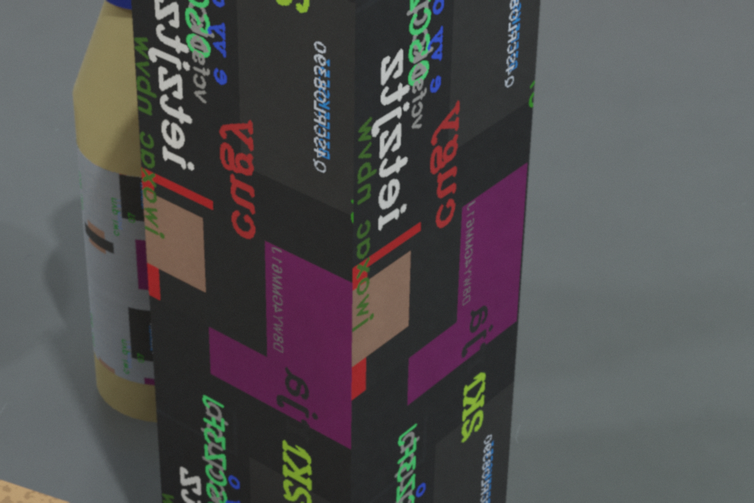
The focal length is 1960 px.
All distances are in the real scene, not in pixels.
<question>Say how far pixel (473, 108) is from pixel (249, 484).</question>
<answer>The estimated distance from pixel (249, 484) to pixel (473, 108) is 12.1 cm.</answer>
<question>What's the camera depth reading for pixel (249, 484)?</question>
<answer>The range from the camera to pixel (249, 484) is 51.8 cm.</answer>
<question>If I'm looking through this camera, how far away is pixel (574, 412)?</question>
<answer>In camera coordinates, pixel (574, 412) has a depth of 63.2 cm.</answer>
<question>Between pixel (308, 386) and pixel (137, 248), which is further from where the shot was taken?</question>
<answer>When pixel (137, 248) and pixel (308, 386) are compared by camera distance, the farther is pixel (137, 248).</answer>
